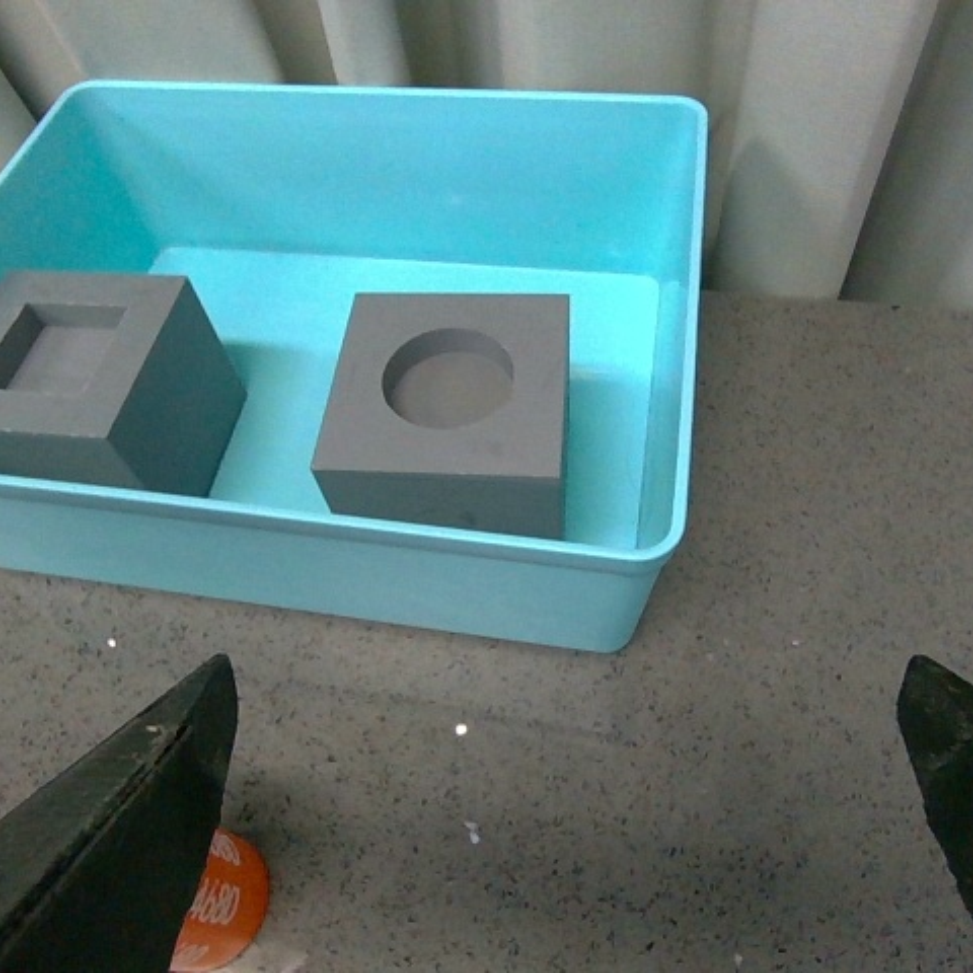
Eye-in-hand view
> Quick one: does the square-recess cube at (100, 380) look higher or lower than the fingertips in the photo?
Higher
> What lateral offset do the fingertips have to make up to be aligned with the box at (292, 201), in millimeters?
Left: 115 mm
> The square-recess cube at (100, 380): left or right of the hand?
Left
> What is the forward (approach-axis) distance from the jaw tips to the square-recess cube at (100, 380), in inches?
8.8 in
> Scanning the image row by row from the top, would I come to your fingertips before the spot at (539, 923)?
Yes
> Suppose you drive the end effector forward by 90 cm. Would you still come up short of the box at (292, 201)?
No
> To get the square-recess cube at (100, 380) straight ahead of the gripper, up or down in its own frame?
Down
